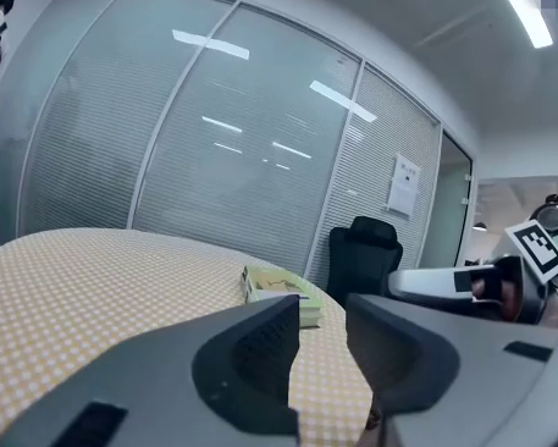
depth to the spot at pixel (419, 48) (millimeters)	1106
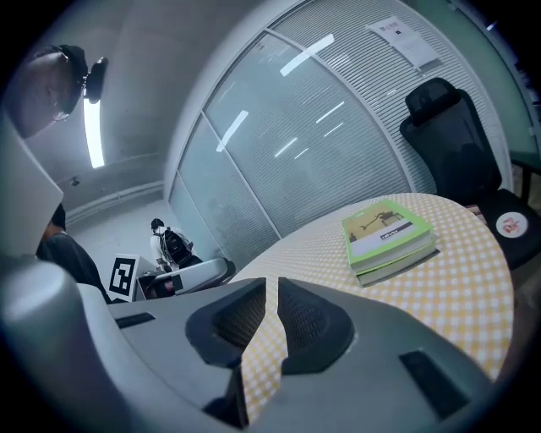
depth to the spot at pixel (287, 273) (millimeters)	434
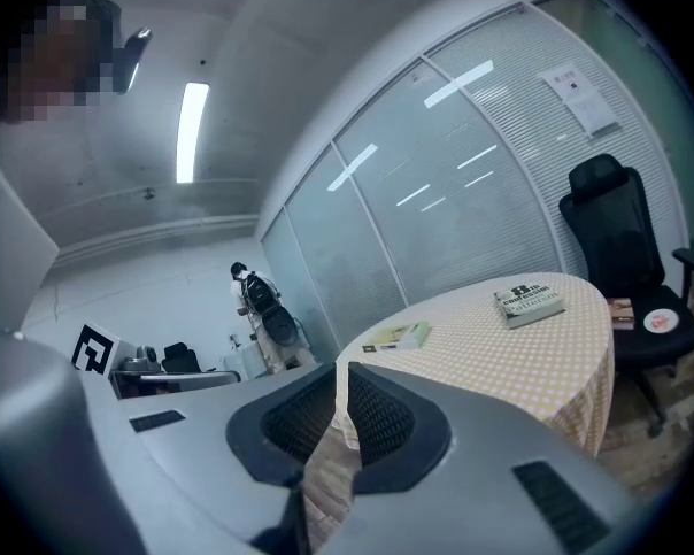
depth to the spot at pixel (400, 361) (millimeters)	505
